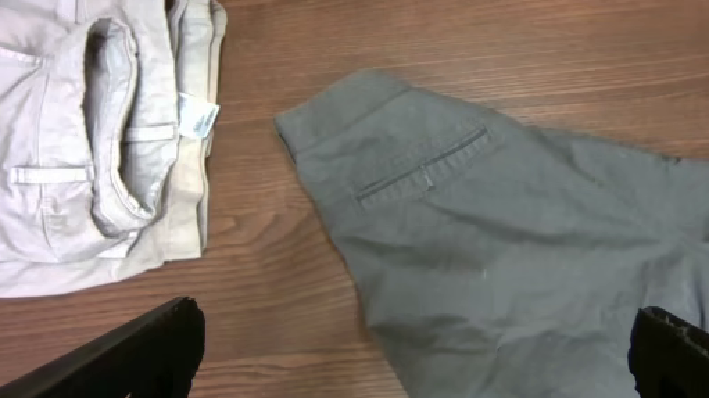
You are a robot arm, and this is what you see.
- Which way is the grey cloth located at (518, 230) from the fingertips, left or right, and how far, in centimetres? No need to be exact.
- 9 cm to the right
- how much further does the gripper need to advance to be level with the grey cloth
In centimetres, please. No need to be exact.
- Around 28 cm
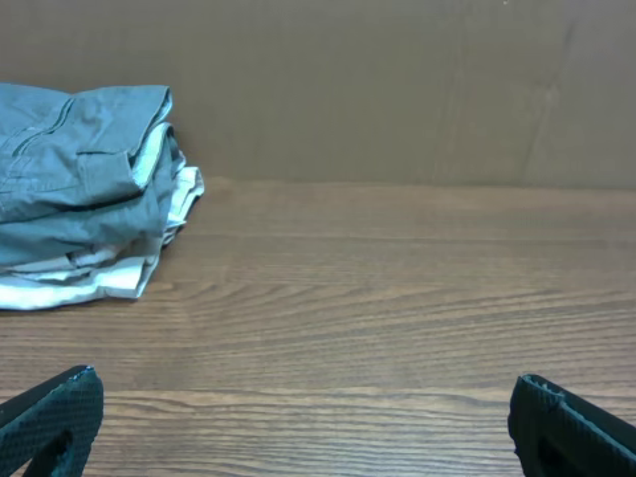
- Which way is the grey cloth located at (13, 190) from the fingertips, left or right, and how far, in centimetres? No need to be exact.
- 23 cm to the left
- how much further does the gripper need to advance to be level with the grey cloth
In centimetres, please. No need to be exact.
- Around 24 cm
